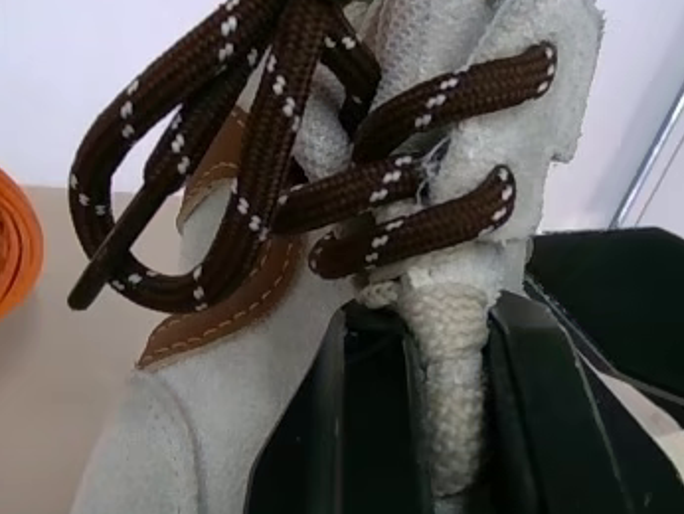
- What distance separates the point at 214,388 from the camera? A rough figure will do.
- 10 cm
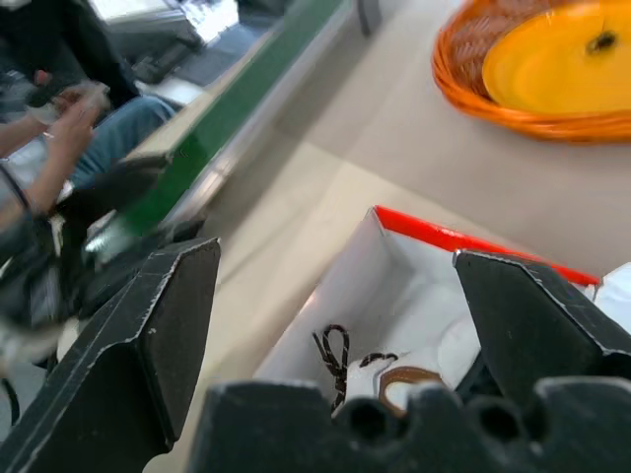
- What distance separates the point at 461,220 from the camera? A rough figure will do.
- 34 cm
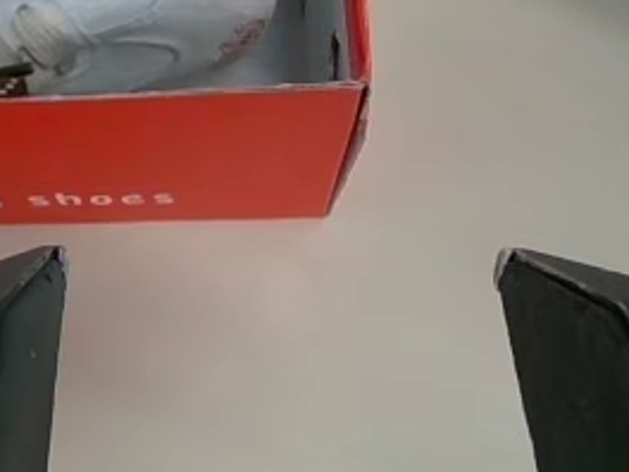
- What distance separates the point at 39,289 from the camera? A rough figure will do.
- 8 cm
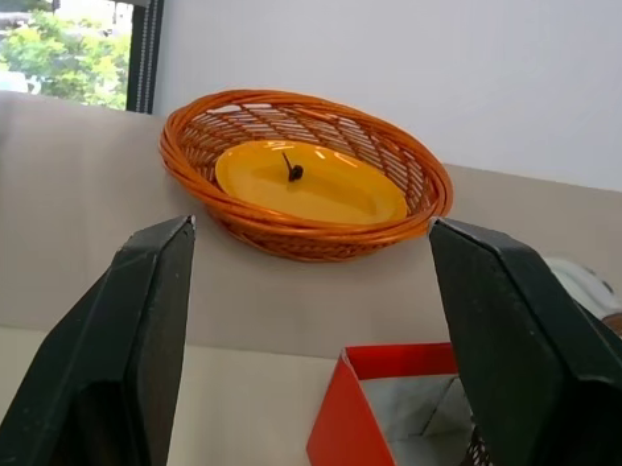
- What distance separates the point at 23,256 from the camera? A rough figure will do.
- 36 cm
